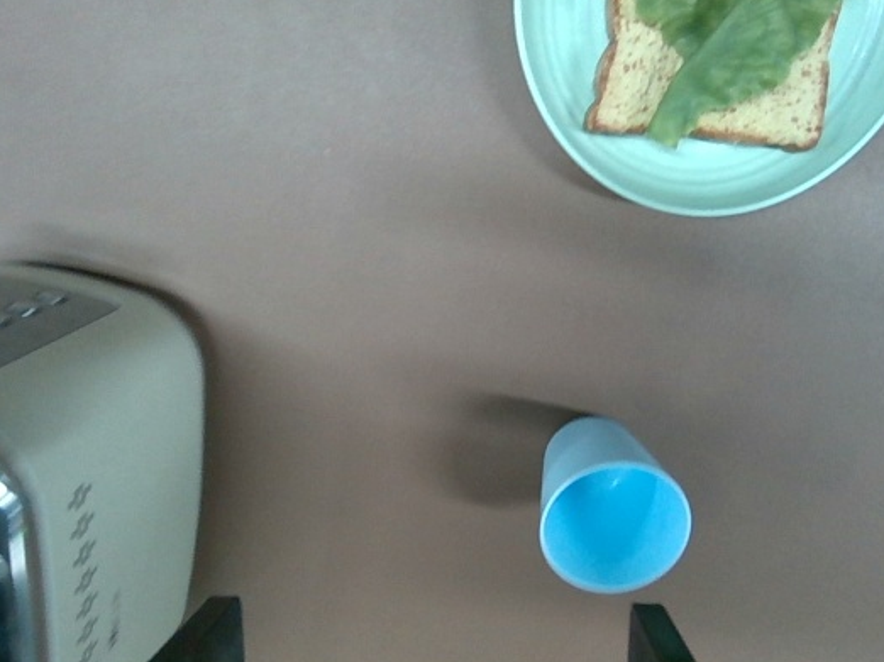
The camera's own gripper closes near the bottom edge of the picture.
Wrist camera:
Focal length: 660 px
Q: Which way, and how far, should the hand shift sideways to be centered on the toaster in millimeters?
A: Around 153 millimetres to the left.
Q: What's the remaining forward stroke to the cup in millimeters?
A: I'd say 234 millimetres.
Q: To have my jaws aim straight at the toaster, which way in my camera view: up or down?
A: The gripper should go up.
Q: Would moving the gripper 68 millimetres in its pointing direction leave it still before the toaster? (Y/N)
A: Y
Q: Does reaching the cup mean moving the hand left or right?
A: Should be right.
